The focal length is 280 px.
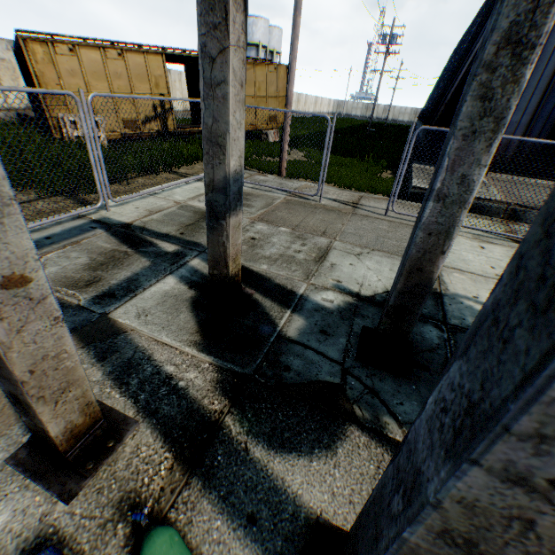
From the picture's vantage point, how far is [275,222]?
6.51 metres

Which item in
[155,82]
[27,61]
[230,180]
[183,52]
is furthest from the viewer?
[183,52]

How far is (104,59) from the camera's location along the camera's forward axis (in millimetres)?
11532

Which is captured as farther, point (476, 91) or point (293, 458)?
point (293, 458)

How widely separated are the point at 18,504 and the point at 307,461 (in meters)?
1.96

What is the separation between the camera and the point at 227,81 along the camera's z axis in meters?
2.45

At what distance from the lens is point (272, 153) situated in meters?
13.9

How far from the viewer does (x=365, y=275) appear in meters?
4.82

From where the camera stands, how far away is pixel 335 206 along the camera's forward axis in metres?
7.96

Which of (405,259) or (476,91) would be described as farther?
(405,259)

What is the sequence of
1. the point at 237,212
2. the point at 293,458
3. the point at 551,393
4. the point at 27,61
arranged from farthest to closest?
the point at 27,61, the point at 237,212, the point at 293,458, the point at 551,393

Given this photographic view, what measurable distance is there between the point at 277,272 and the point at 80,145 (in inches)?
403

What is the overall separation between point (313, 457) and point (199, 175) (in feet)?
30.2

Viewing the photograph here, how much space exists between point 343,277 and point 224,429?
305cm

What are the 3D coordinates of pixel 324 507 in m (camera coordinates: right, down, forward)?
(0.33, 1.61, 1.99)

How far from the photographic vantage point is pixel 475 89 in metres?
1.88

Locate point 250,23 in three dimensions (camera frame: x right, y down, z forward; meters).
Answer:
(-4.09, -38.48, 42.85)

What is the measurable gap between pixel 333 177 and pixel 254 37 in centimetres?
4672

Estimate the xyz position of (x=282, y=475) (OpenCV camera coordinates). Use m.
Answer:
(0.04, 1.49, 2.14)

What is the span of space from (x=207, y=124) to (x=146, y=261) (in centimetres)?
263

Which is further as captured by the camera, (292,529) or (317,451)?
(317,451)

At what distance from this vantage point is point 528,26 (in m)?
1.67

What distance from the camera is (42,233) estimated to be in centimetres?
503
